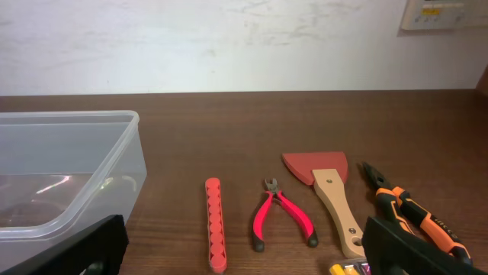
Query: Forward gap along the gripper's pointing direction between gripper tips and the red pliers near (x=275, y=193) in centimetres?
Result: 18.7 centimeters
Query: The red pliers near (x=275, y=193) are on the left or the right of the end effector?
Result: right
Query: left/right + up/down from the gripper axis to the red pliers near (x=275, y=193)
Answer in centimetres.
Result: right: 4.2 centimeters and down: 12.7 centimeters
